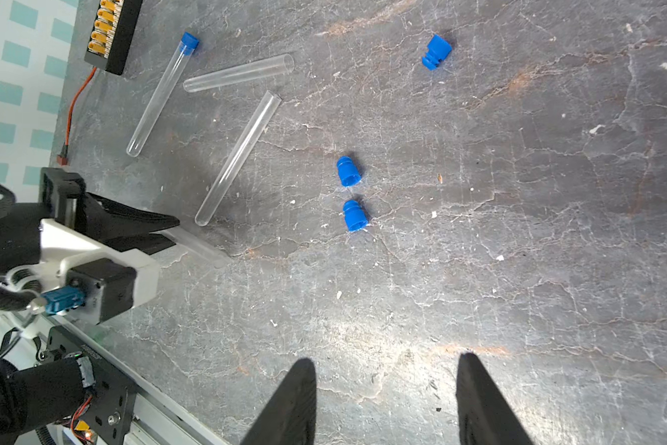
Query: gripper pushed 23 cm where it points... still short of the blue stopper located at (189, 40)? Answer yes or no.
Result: Yes
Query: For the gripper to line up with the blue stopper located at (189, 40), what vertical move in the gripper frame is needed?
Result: 6.4 cm up
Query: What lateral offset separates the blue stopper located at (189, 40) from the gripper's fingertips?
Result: 22.1 cm left
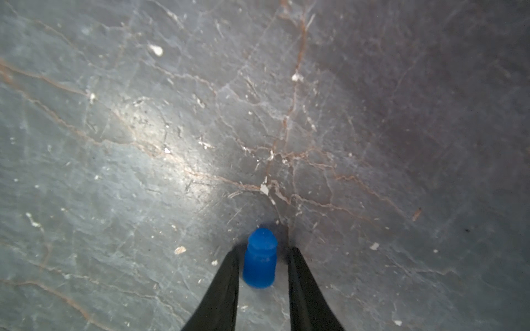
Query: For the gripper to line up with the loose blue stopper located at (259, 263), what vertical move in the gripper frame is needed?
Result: 0.7 cm up
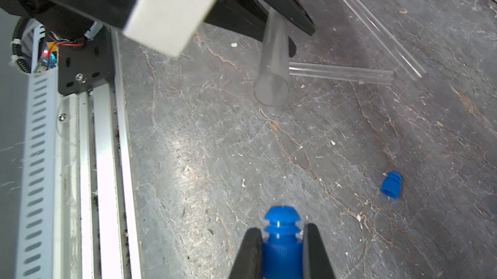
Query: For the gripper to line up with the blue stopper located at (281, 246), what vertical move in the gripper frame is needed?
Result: 0.7 cm up
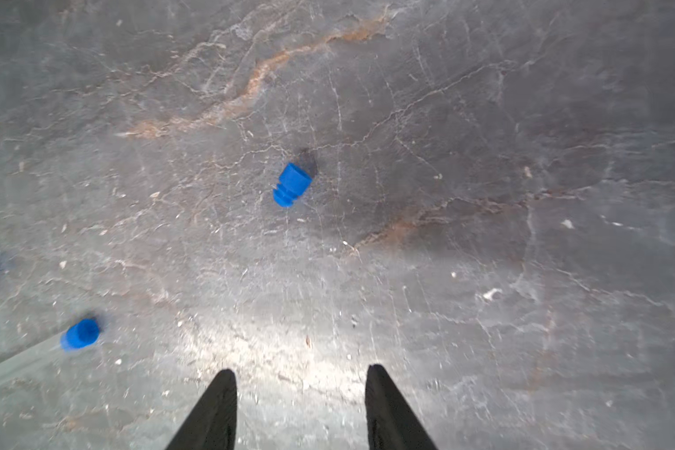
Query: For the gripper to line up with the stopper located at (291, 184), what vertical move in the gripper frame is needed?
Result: 3.4 cm up
